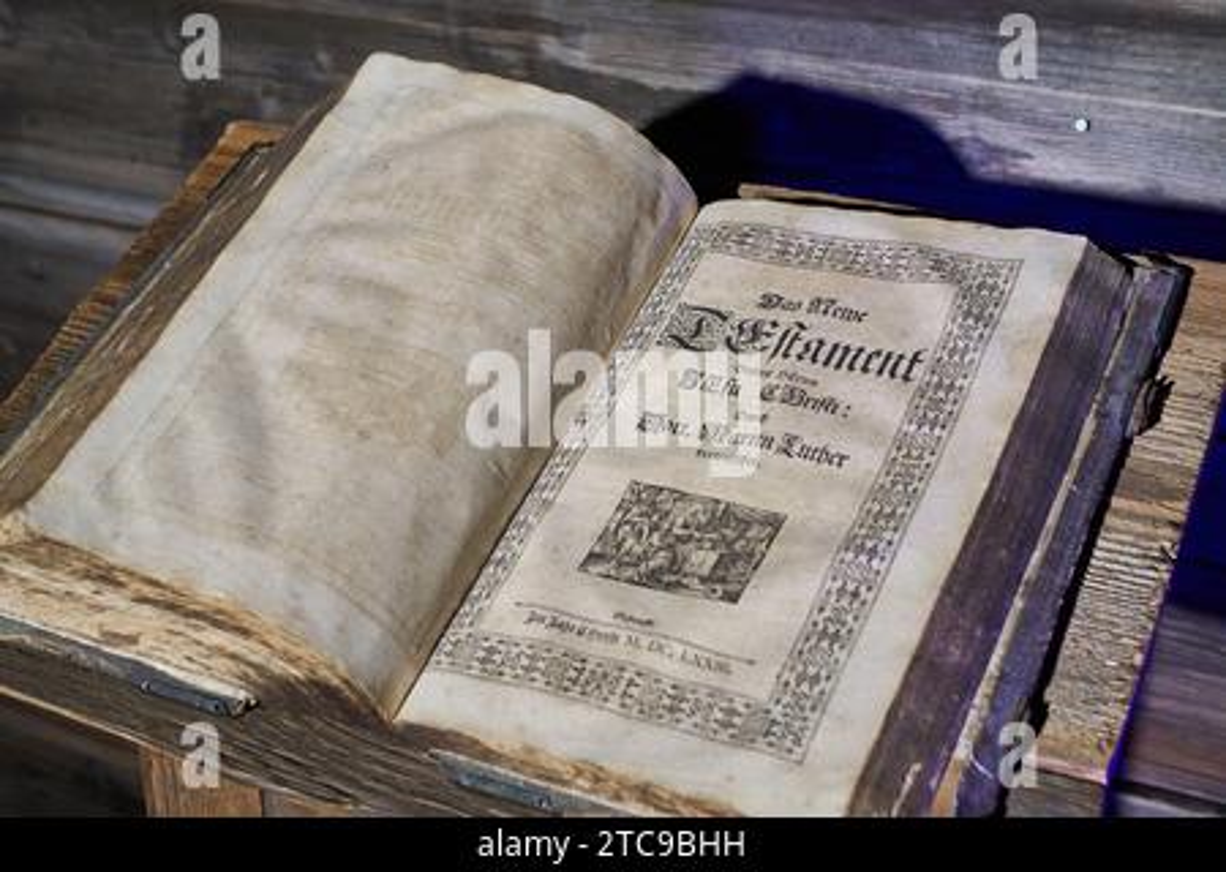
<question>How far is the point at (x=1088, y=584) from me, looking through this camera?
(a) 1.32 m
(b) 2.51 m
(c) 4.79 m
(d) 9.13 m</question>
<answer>(a) 1.32 m</answer>
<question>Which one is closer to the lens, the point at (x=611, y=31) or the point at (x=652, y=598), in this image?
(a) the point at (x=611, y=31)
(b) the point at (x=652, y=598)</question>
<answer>(b) the point at (x=652, y=598)</answer>
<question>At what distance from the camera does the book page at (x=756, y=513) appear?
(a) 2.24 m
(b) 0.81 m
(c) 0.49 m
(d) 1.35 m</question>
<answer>(d) 1.35 m</answer>
